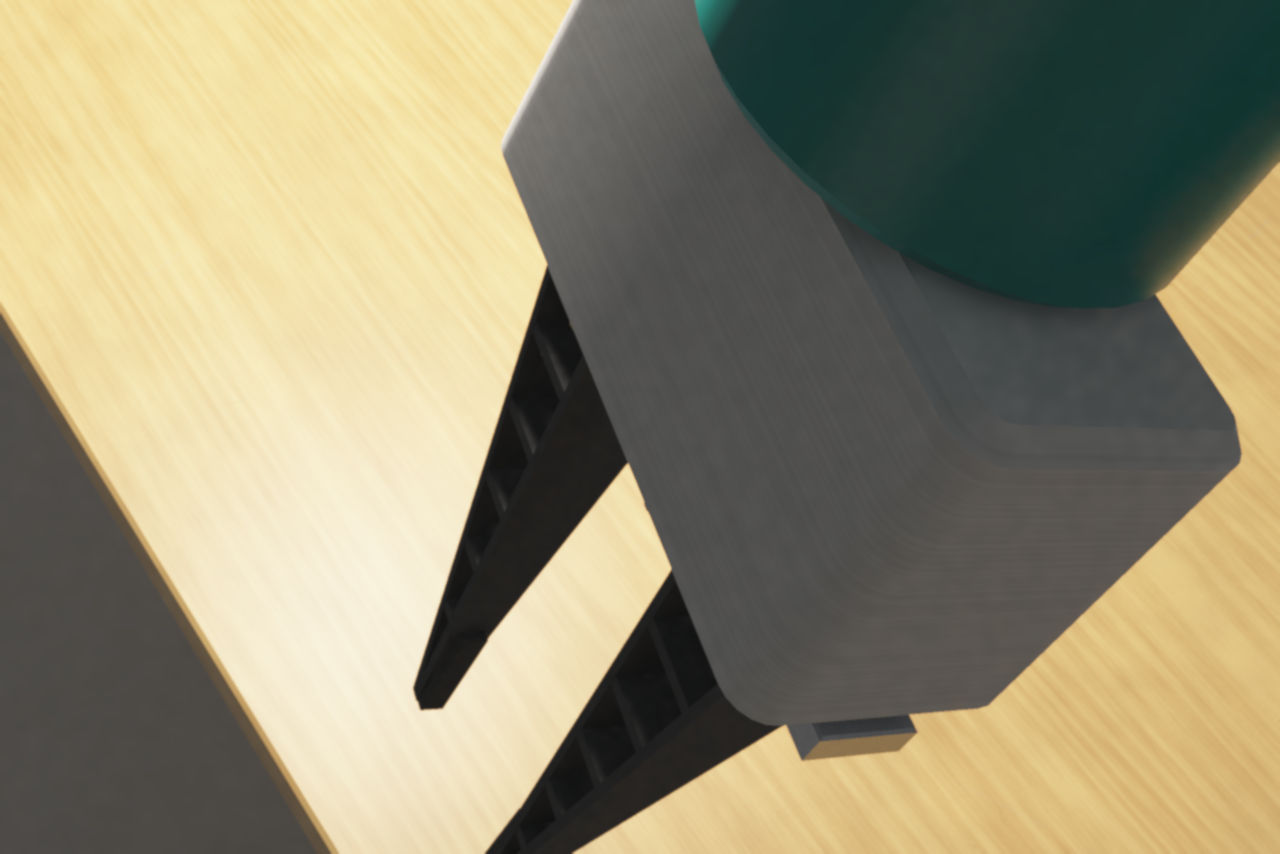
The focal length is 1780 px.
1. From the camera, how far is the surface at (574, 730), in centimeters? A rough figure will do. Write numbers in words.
twenty-nine centimetres
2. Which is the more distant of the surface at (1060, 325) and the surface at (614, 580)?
the surface at (614, 580)
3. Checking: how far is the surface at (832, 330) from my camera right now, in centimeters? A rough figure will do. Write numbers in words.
twenty-one centimetres
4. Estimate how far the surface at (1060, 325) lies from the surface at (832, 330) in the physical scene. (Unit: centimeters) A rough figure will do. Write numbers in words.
three centimetres
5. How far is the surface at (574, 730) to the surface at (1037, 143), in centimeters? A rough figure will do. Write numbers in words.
fourteen centimetres
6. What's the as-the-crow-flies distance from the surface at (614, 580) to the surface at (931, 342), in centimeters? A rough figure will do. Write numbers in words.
fifty-two centimetres
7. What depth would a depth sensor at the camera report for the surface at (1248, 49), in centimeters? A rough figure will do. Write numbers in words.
eighteen centimetres
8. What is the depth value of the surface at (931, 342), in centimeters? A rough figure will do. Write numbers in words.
twenty centimetres
